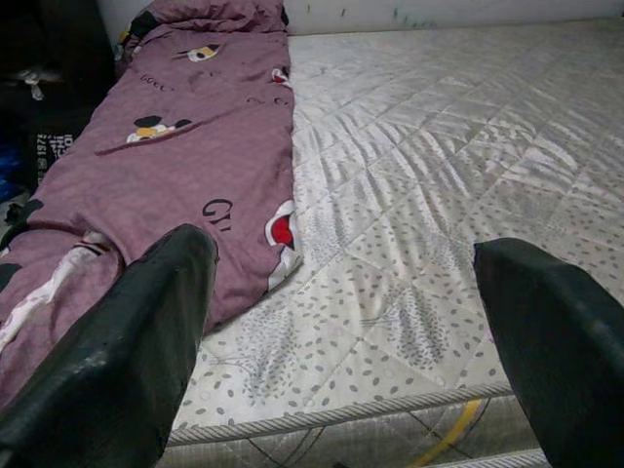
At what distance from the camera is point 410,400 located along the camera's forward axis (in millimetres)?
356

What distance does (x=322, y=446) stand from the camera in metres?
0.345

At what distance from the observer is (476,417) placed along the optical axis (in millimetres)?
358

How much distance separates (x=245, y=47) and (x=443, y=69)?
577mm

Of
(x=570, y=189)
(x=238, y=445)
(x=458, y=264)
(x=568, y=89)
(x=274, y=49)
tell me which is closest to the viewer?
(x=238, y=445)

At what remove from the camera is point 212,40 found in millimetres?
1228

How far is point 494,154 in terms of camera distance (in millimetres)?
707

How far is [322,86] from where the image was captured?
1.000 metres

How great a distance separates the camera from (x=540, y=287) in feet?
0.242

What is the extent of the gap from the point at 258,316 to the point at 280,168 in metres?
0.289

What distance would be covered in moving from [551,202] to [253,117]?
55.9 cm

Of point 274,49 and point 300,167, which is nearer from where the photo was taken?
point 300,167

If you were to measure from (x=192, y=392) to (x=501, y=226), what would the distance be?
1.462ft

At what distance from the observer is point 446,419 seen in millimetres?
356

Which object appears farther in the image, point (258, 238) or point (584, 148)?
point (584, 148)

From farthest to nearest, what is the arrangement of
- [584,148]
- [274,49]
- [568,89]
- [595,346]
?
[274,49] > [568,89] > [584,148] > [595,346]

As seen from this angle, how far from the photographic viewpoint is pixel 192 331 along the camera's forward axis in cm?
8.4

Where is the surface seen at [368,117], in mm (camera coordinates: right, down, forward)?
(119, -239, 844)

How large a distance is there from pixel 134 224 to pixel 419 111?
2.160 feet

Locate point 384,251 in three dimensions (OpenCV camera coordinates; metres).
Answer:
(0.095, 0.028, 0.517)

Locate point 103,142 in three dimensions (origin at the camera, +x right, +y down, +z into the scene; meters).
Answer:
(-0.402, -0.166, 0.760)

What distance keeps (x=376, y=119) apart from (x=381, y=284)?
477mm
